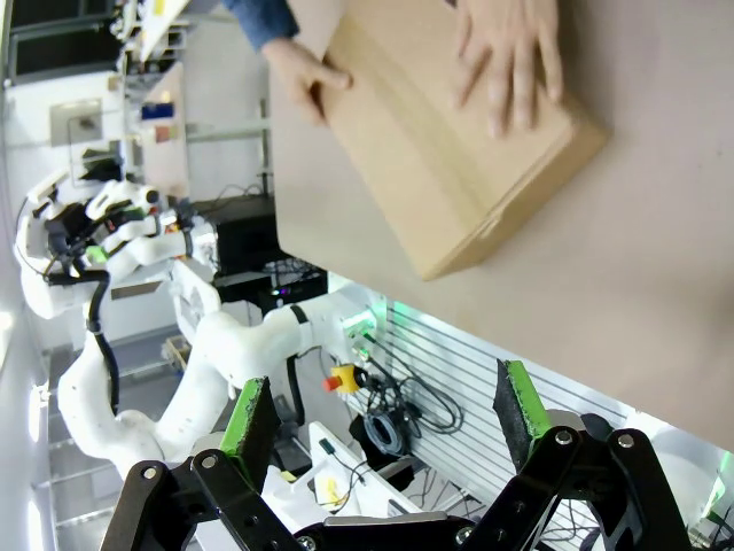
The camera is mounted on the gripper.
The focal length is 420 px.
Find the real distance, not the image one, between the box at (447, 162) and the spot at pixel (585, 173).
15 centimetres

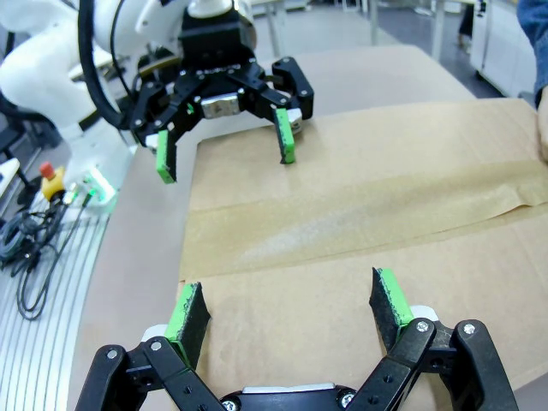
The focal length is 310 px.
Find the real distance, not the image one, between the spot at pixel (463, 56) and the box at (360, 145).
320 centimetres

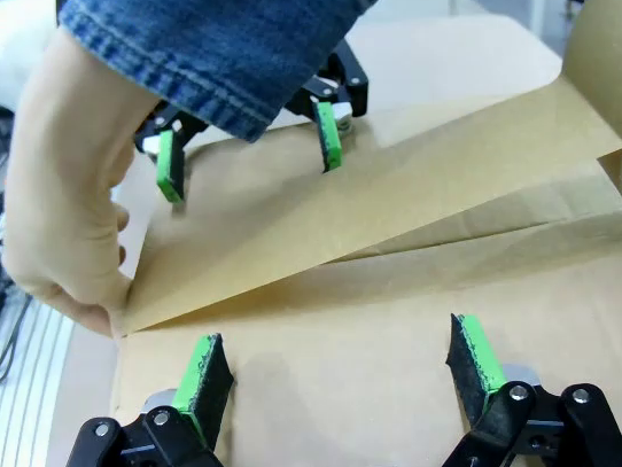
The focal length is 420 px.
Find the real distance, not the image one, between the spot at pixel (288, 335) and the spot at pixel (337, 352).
2 centimetres

